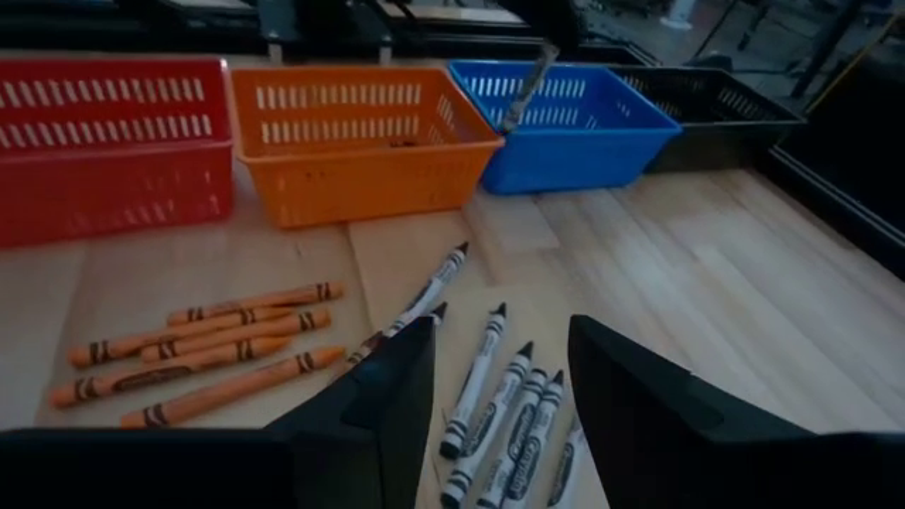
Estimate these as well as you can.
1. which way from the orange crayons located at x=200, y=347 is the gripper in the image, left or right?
Right.
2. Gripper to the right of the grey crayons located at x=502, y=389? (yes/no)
No.
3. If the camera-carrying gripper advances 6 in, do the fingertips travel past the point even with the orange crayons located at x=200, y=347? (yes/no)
Yes.
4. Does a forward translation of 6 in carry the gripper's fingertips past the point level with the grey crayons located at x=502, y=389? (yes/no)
Yes.
